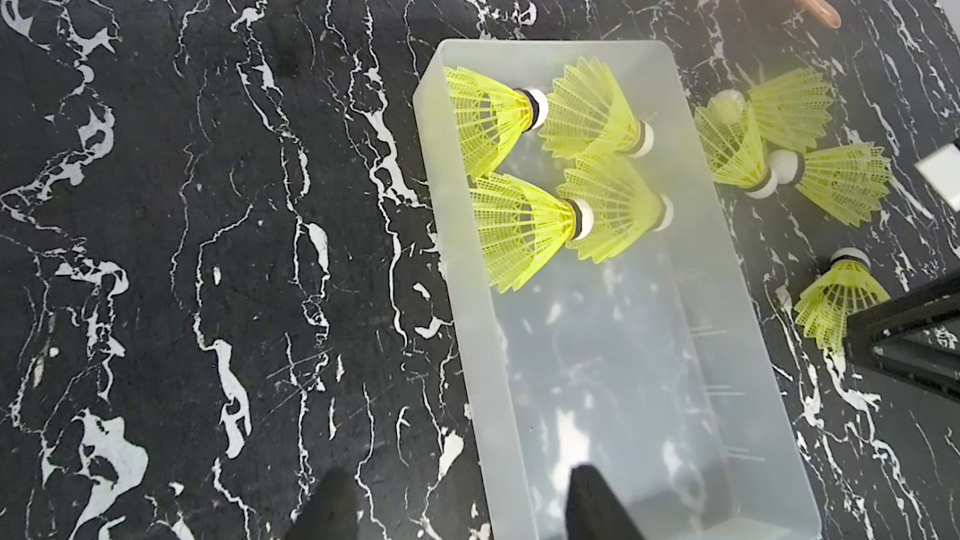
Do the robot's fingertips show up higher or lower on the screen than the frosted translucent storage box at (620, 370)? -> Lower
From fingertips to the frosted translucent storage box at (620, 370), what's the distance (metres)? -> 0.272 m
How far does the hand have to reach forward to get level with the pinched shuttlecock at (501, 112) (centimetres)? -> 22.4 cm
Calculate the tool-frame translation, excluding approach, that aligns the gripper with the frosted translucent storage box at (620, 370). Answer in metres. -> Right: 0.098 m, then down: 0.163 m
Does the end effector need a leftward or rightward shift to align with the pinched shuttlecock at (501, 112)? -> Right
